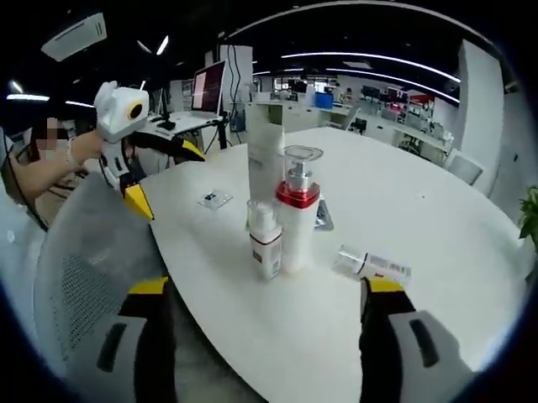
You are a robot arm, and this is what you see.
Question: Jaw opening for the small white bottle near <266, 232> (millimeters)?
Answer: About 32 millimeters, judging by the image.

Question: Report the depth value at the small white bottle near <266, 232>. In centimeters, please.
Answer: It's roughly 17.3 centimeters from the lens.

